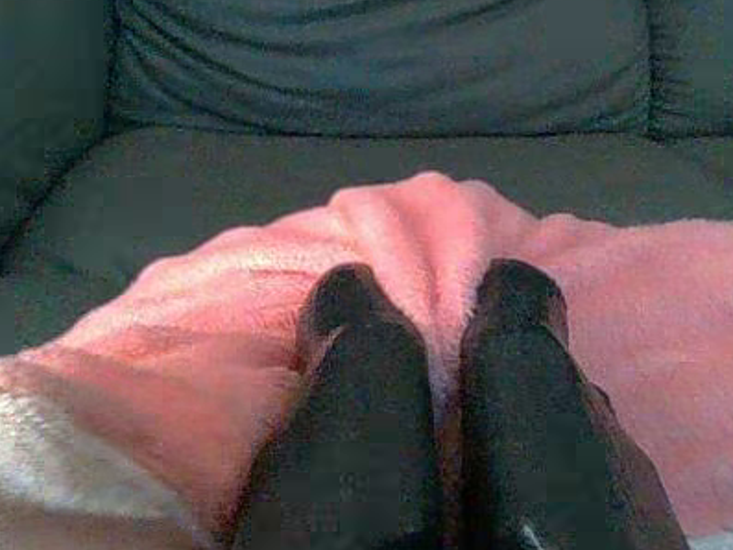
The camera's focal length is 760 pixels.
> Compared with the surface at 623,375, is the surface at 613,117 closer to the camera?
no
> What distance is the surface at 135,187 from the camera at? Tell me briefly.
Roughly 518 millimetres.
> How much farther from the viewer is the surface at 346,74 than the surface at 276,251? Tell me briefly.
495 millimetres behind.
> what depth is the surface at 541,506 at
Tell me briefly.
58 millimetres.
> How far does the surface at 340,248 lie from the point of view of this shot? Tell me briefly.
Approximately 115 millimetres.
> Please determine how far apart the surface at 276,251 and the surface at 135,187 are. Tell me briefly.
Roughly 427 millimetres.
